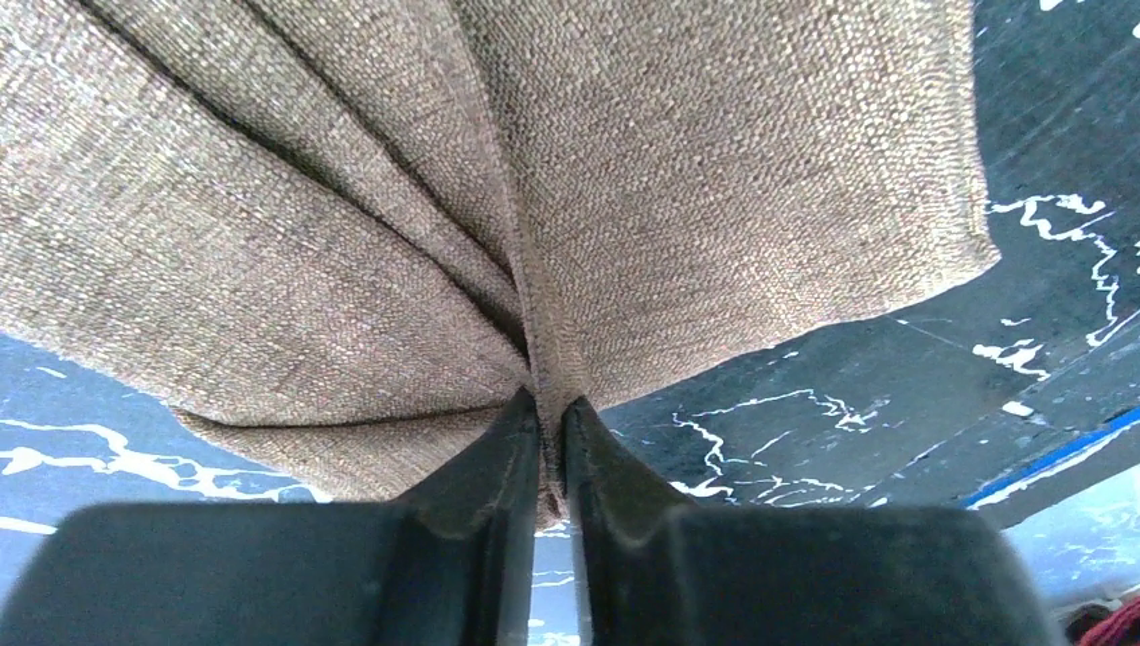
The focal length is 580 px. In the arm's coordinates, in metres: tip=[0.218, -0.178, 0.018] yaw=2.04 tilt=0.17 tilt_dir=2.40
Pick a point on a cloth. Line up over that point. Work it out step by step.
Cloth: at (374, 211)
Going straight down, the gripper lands at: (550, 397)
Offset right in the picture ≈ -0.031 m
Offset up in the picture ≈ 0.060 m
Picture right, in the arm's axes = (cos(yaw), sin(yaw)) = (cos(2.04), sin(2.04)) = (-0.452, 0.892)
Picture up, in the arm's axes = (-sin(yaw), cos(yaw)) = (-0.892, -0.452)
Move = offset right × picture right + offset up × picture up = -0.031 × (-0.452, 0.892) + 0.060 × (-0.892, -0.452) = (-0.040, -0.055) m
New position = tip + move = (0.218, -0.178) + (-0.040, -0.055) = (0.178, -0.233) m
Distance to move = √((-0.040)² + (-0.055)²) = 0.068 m
Lined up before moving (within 0.02 m)? 0.068 ≥ 0.02, so no
